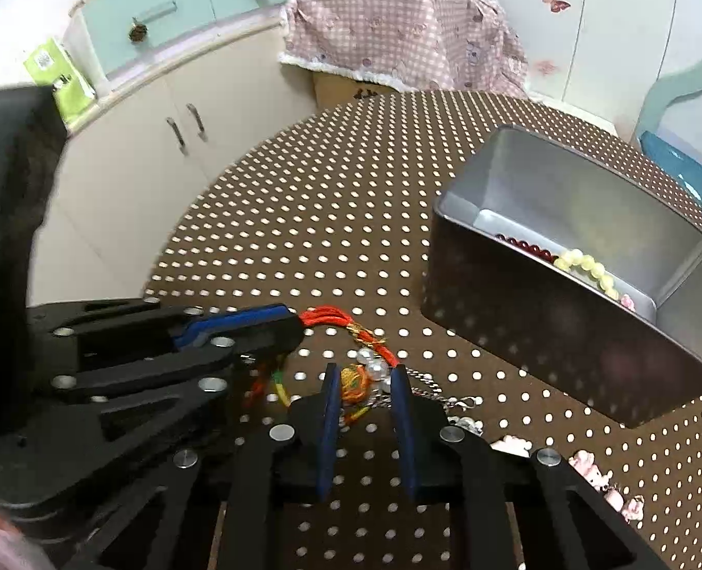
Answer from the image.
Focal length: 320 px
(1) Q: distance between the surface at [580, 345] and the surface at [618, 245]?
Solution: 94 mm
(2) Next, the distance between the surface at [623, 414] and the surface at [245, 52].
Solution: 1042 mm
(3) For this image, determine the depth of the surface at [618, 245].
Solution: 138 mm
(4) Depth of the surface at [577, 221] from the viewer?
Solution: 151 mm
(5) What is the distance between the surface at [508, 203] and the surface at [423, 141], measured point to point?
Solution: 114 mm
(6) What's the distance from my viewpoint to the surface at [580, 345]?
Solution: 97 mm
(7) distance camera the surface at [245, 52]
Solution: 700 mm
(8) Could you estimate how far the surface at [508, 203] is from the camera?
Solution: 178 mm
